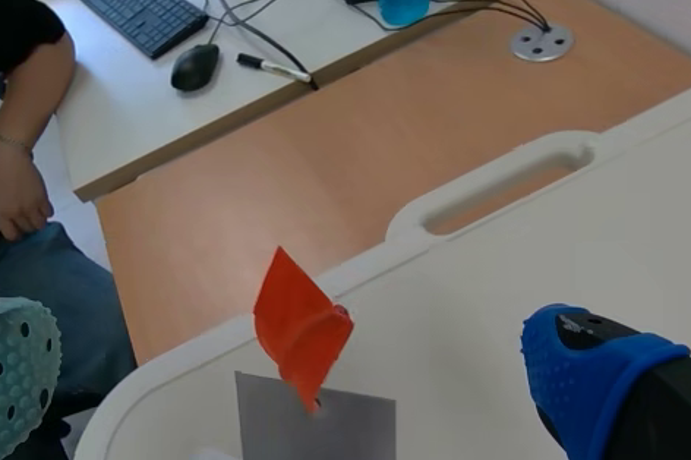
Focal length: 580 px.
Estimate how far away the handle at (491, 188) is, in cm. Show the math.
True size ≈ 12.8 cm
Edges: (390, 240), (597, 134)
Size in pixels = √((597 - 390)² + (240 - 134)²) = 233 px
Distance from the camera = focal length · true size / size in pixels = 580 · 12.8 / 233 = 31.9 cm
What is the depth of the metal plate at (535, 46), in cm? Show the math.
True size ≈ 7.4 cm
Edges: (511, 43), (573, 43)
Size in pixels = 573 - 511 = 62 px
Distance from the camera = focal length · true size / size in pixels = 580 · 7.4 / 62 = 69.2 cm
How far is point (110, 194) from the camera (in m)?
0.75
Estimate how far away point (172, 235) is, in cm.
68.3
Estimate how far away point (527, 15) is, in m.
0.75
